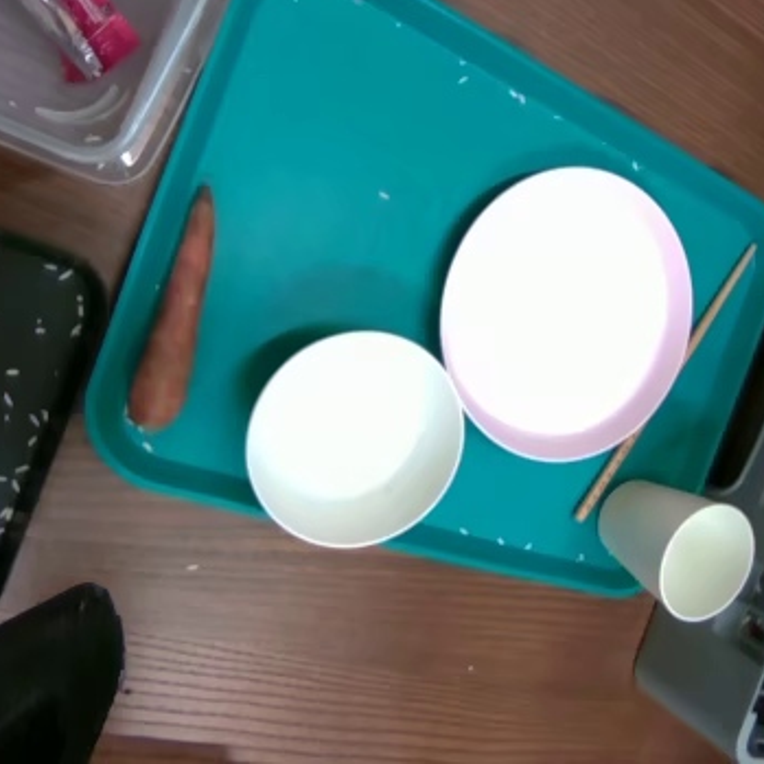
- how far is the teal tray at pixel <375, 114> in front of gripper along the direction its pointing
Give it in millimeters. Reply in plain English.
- I'd say 352 millimetres.
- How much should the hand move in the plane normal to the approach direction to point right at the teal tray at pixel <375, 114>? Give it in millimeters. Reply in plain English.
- You'd go 49 millimetres to the left and 27 millimetres up.
